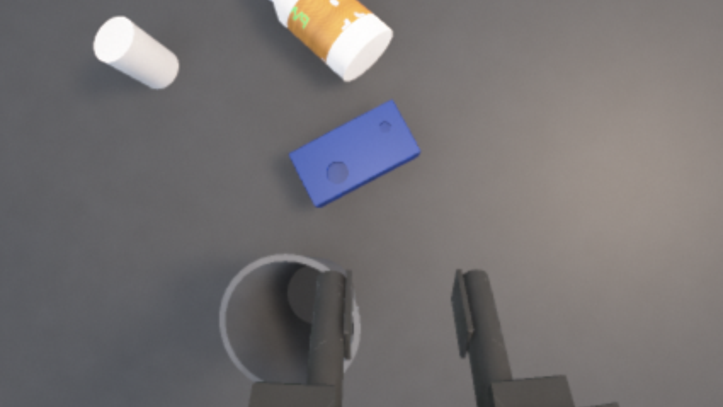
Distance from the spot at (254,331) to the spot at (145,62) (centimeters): 18.1 centimeters
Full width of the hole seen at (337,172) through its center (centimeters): 1.3 centimeters
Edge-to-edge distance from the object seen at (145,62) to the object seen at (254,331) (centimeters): 15.2 centimeters
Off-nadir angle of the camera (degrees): 4°
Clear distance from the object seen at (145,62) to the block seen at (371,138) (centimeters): 11.1 centimeters
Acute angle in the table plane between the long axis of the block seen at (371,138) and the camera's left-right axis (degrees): 28°
